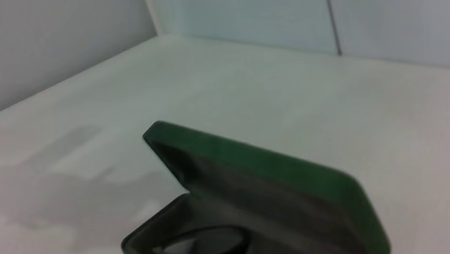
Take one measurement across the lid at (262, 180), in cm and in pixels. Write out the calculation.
Physical size ≈ 15.9 cm
Opposite edges: (149, 129), (385, 236)
Size in pixels = √((385 - 149)² + (236 - 129)²) = 259 px
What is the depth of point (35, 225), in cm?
39.8
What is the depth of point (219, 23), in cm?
67.0
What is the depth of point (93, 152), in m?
0.49
